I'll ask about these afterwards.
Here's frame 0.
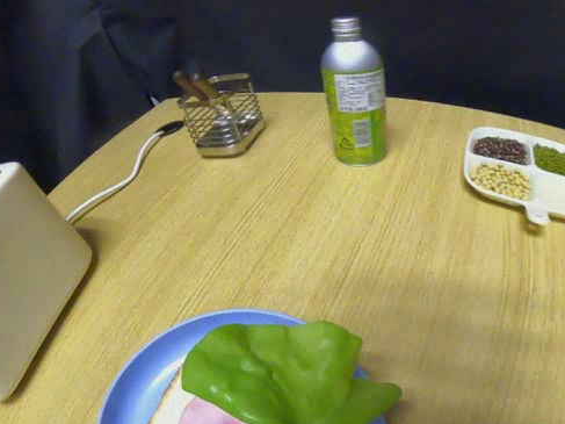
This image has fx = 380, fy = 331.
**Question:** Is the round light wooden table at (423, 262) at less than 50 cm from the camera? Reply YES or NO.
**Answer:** YES.

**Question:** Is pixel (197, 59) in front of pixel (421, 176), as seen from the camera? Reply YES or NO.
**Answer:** NO.

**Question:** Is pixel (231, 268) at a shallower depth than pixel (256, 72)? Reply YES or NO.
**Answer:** YES.

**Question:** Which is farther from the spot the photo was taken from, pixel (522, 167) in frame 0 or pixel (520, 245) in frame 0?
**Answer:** Pixel (522, 167) in frame 0.

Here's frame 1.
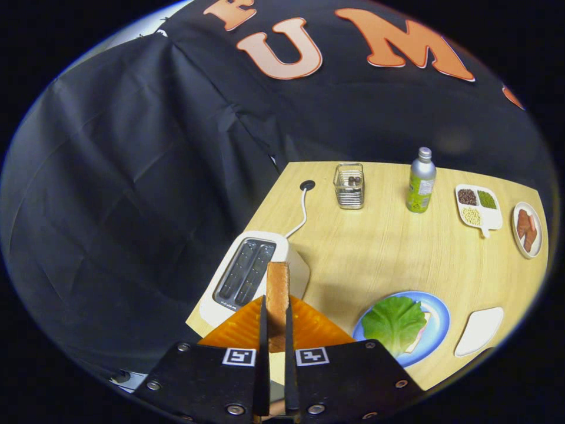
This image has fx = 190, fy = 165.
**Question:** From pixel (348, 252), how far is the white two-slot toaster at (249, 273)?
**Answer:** About 25.4 cm.

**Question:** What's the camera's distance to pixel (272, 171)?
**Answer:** About 108.4 cm.

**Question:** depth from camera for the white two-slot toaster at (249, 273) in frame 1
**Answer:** About 31.6 cm.

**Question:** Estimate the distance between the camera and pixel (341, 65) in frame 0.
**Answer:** About 34.9 cm.

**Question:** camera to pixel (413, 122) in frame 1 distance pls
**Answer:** About 46.6 cm.

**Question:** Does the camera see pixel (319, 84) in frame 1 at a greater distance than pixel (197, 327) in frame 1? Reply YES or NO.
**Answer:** YES.

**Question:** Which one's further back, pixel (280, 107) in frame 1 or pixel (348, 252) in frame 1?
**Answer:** Pixel (280, 107) in frame 1.

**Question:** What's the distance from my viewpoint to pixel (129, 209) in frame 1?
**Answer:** About 61.4 cm.

